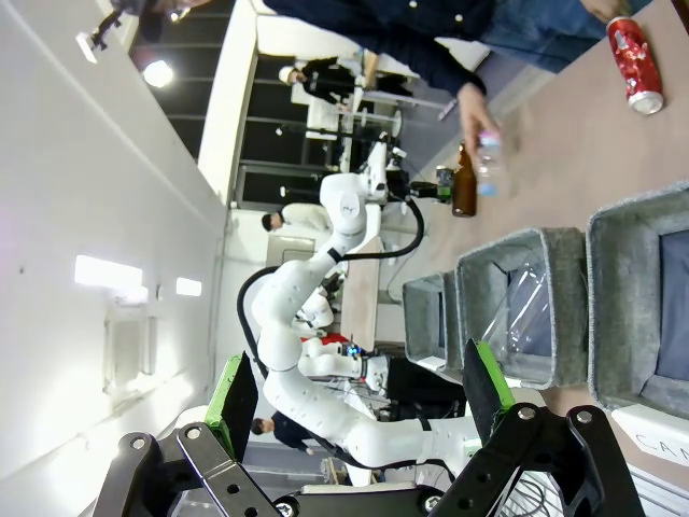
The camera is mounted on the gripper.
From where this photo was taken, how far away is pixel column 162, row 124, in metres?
about 2.988m
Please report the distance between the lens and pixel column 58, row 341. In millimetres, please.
about 1703mm
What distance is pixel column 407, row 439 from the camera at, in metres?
about 0.894m
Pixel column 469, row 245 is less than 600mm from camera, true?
no
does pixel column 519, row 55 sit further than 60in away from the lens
no
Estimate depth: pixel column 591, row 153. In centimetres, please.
about 49.1cm
